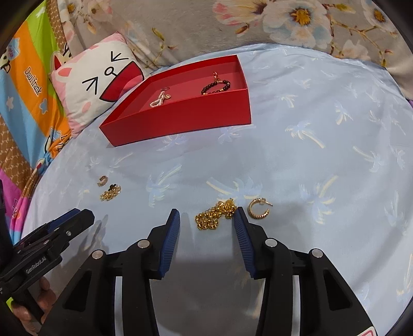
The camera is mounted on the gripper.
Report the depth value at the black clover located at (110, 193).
Approximately 181mm.

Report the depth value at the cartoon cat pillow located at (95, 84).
Approximately 379mm.

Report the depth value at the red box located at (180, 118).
Approximately 201mm.

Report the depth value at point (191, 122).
Approximately 203mm.

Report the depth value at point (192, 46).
Approximately 430mm.

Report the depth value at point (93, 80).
Approximately 370mm.

